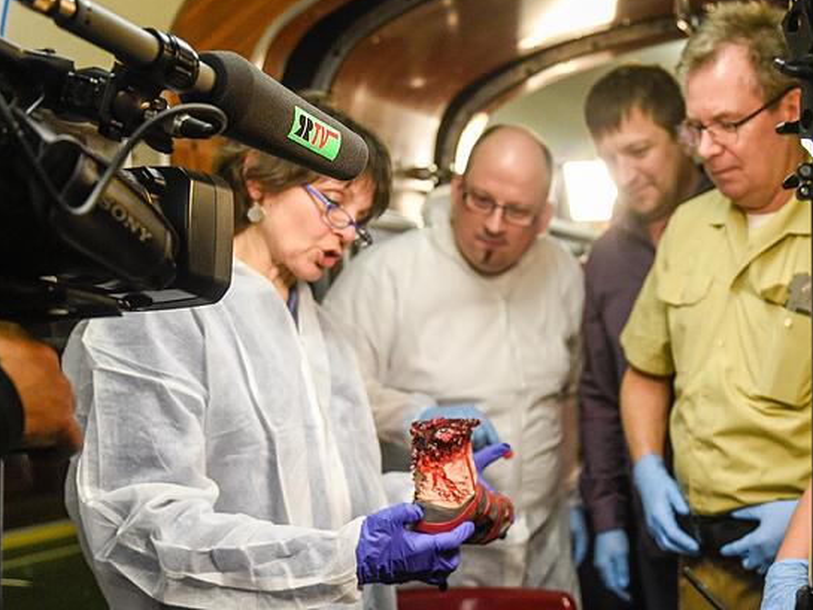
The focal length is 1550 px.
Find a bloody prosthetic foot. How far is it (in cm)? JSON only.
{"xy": [454, 482], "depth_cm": 191.0}
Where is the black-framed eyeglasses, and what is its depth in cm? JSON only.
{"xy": [722, 126], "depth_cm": 228.3}
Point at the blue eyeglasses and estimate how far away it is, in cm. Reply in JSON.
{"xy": [340, 218], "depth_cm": 211.1}
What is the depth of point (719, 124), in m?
2.284
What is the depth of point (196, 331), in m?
1.895
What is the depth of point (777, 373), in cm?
220.8
